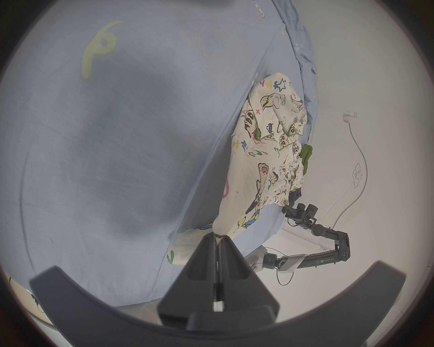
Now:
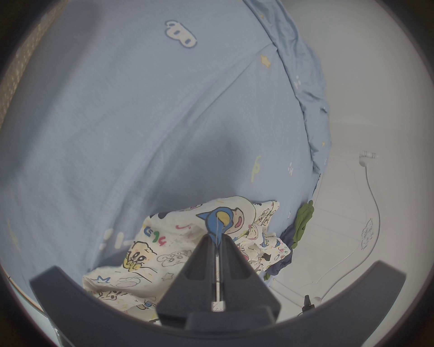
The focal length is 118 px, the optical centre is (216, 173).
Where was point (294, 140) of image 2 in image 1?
[297, 85]
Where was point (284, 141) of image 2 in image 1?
[294, 81]
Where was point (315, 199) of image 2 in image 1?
hidden
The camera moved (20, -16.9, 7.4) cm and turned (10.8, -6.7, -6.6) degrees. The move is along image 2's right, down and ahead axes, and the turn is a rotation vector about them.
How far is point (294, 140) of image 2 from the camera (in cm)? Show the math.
In image 1: (297, 85)
Lens distortion: too large to triangulate
Depth by eye ~ 31.9 cm
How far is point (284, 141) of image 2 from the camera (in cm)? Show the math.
In image 1: (294, 81)
Lens distortion: too large to triangulate
Depth by eye ~ 27.3 cm
